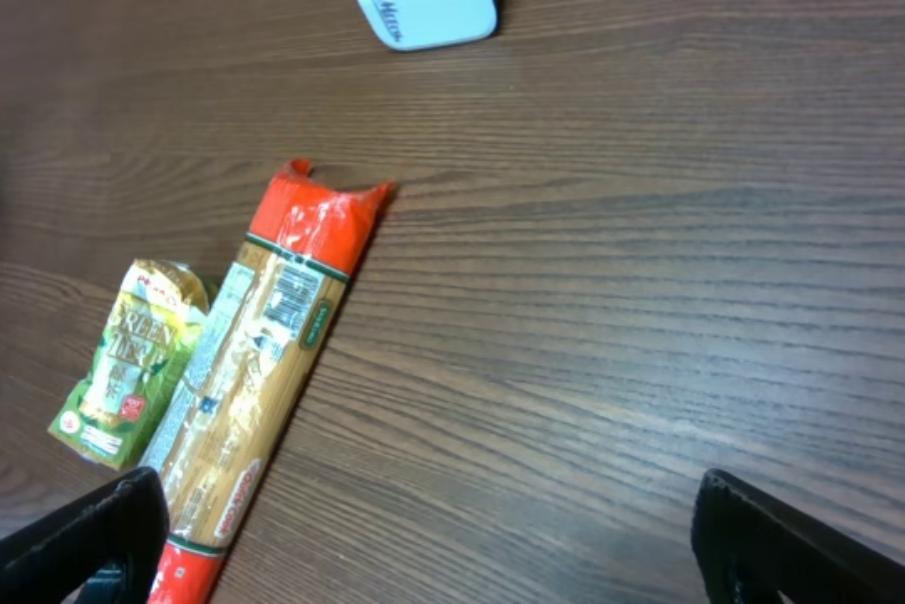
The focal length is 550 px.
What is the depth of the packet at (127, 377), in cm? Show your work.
Physical size ≈ 13.7 cm
Edge pixels: (87, 457), (184, 266)
Apparent size = √((184 − 87)² + (457 − 266)²) = 214 px
Depth = focal length × physical size ÷ apparent size = 550 × 13.7 ÷ 214 = 35.2 cm
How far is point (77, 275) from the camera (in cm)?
48.3
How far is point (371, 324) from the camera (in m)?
0.338
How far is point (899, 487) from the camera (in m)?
0.214
